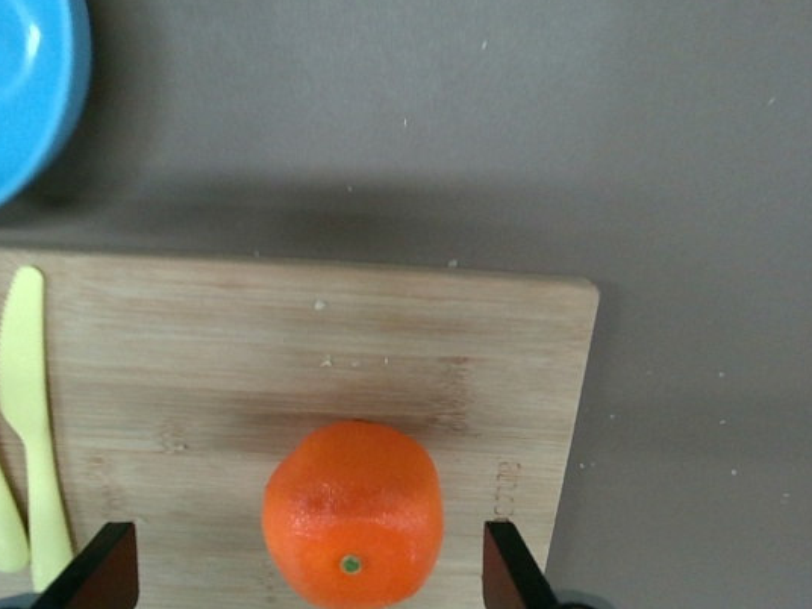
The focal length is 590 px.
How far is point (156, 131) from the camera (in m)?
0.235
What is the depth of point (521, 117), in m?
0.232
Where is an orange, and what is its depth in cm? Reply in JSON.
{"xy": [352, 502], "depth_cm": 21.4}
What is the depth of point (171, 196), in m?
0.243
